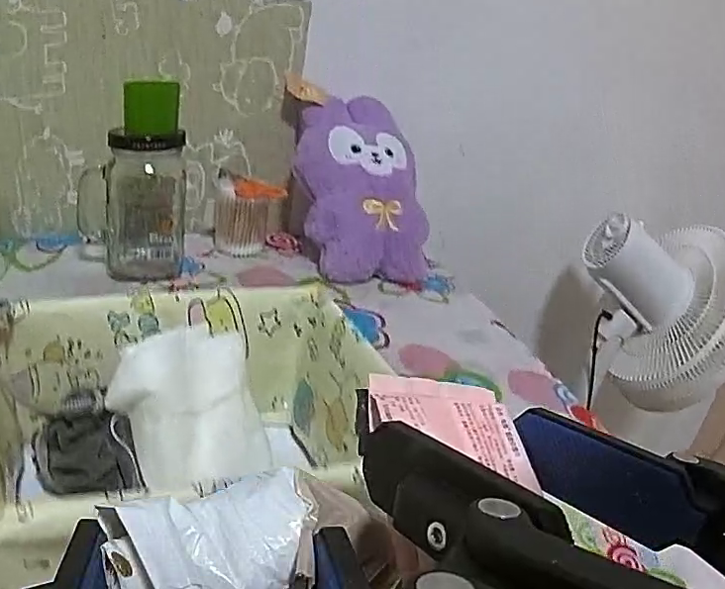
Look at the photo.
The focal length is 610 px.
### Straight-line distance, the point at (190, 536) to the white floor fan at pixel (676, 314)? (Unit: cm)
82.8

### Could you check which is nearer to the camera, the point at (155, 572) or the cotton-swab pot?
point at (155, 572)

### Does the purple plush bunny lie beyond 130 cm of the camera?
No.

